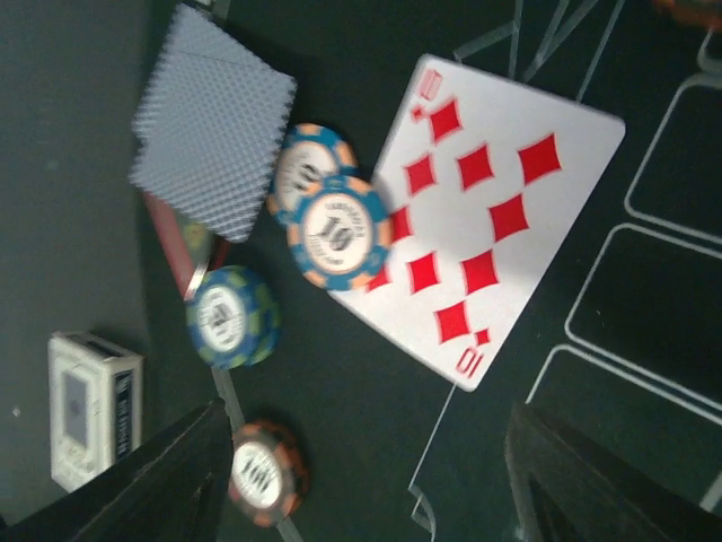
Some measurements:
Question: So how far away from us is the chip at column 314, row 153 in this picture (centimeters)? A rough figure will do.
Answer: 16 centimeters

Question: What's the grasp width for the card at column 492, row 163 (centimeters)? A rough figure will do.
Answer: 6 centimeters

Question: How far from the camera would you say the card at column 492, row 163 is (centimeters)? A rough figure will do.
Answer: 13 centimeters

